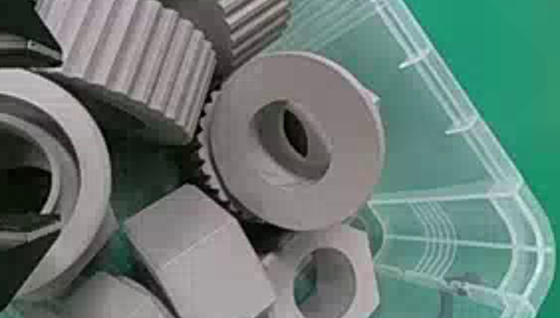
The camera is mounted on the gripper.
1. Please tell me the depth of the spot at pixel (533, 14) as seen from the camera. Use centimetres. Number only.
52.2
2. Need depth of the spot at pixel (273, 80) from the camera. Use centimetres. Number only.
22.7
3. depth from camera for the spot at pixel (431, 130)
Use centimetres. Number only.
26.6
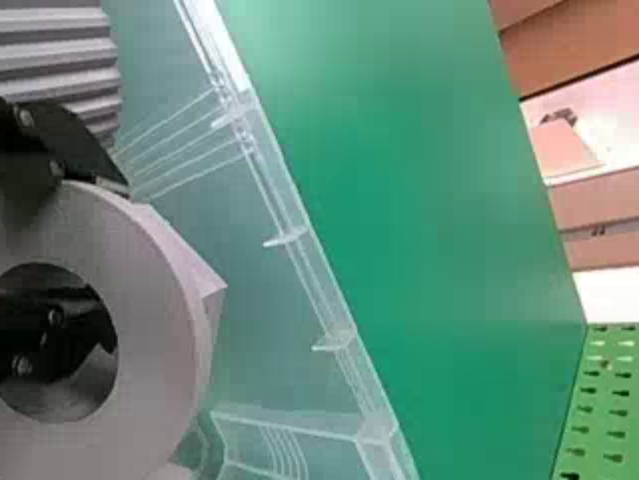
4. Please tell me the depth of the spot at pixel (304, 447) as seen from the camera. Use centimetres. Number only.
21.3
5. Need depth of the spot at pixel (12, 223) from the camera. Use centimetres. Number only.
11.9
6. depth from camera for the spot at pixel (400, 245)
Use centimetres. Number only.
47.3
